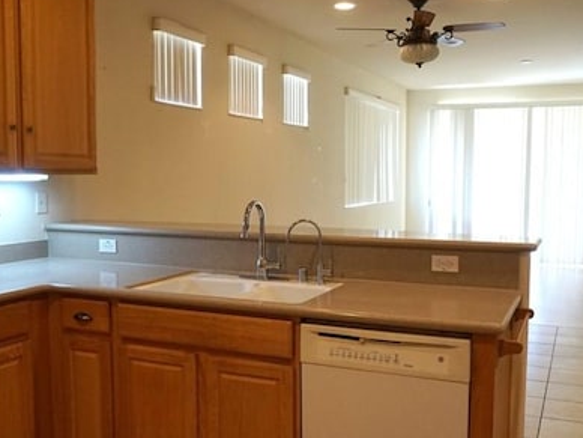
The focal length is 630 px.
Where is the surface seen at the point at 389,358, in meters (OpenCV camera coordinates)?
(0.34, 0.48, 2.12)

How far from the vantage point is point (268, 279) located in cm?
287

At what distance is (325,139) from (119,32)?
3.18 m

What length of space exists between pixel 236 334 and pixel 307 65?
14.1ft

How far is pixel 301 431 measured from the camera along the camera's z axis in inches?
90.7

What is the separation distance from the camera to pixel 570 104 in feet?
29.8

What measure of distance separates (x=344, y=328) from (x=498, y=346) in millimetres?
521

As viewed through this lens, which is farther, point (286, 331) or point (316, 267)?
point (316, 267)

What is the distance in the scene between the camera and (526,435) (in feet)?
10.6

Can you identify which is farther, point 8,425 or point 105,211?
point 105,211

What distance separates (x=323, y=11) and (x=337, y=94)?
78.2 inches

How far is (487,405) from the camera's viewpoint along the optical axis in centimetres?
201

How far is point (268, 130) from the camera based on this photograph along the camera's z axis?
18.2ft

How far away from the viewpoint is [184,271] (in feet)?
10.2

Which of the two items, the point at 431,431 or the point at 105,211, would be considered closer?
the point at 431,431

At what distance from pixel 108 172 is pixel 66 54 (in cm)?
92

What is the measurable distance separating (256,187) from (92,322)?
283cm

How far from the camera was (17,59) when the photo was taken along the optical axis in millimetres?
2818

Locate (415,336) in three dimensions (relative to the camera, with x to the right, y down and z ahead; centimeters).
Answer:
(42, 39, 208)

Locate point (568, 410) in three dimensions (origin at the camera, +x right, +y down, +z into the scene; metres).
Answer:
(1.62, 1.11, 3.57)

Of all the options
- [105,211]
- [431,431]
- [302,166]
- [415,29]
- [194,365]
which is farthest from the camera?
[302,166]

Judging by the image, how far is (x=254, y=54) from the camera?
5.21 meters

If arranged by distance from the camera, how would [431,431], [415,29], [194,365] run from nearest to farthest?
[431,431], [194,365], [415,29]
